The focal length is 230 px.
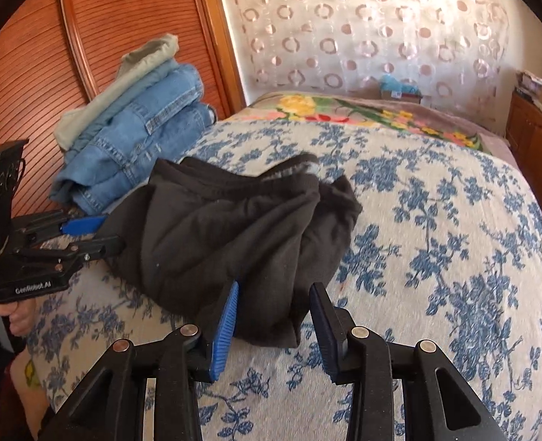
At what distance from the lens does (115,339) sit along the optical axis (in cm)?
13.6

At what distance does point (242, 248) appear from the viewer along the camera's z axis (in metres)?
0.14

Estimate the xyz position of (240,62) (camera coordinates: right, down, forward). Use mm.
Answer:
(-291, -1527, 1861)

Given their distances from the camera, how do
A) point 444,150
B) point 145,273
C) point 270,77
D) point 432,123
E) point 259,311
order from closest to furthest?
1. point 259,311
2. point 145,273
3. point 444,150
4. point 432,123
5. point 270,77

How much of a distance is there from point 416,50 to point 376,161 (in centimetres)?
178.9

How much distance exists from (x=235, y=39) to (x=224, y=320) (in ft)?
7.82

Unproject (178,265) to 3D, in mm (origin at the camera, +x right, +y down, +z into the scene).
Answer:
(-64, 30, 150)

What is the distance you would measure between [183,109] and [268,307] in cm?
32.3

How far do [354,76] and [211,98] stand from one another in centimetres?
119.4

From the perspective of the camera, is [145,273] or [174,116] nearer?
[145,273]

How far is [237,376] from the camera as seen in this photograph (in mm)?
113

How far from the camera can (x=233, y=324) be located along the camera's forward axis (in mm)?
100

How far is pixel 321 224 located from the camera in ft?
0.51

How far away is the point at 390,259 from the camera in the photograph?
149 millimetres

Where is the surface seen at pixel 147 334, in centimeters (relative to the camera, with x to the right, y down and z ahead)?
(-9.1, 8.2, 13.8)

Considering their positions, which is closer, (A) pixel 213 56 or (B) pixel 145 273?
(B) pixel 145 273

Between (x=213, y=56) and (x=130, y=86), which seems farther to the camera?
(x=213, y=56)

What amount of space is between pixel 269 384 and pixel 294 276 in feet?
0.21

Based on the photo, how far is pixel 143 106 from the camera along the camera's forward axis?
0.806ft

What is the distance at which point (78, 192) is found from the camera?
225 millimetres

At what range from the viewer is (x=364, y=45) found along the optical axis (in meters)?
1.31

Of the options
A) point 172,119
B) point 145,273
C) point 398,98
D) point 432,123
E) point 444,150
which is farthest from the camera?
point 398,98

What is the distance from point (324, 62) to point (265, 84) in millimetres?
627
